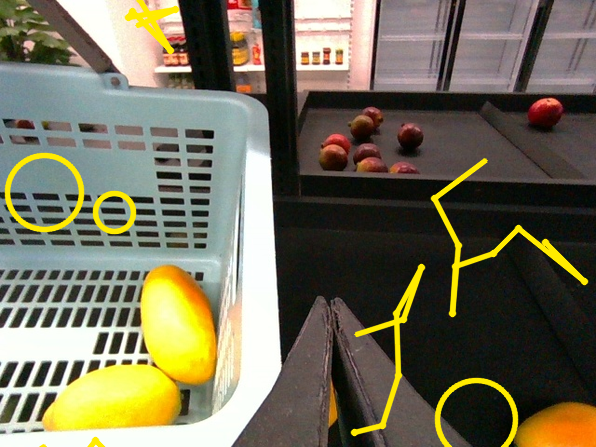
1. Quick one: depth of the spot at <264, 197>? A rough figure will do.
Approx. 9 in
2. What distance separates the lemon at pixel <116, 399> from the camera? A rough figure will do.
Approx. 10 in
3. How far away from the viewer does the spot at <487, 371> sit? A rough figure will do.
Approx. 20 in
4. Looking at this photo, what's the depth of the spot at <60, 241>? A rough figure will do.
Approx. 16 in
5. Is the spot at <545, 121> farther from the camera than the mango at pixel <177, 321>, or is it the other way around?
The spot at <545, 121>
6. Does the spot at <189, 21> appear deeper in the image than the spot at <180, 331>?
Yes
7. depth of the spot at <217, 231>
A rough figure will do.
Approx. 16 in
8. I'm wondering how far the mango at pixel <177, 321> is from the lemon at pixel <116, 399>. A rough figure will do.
Approx. 3 in
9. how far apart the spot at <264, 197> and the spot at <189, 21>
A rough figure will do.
Approx. 21 in
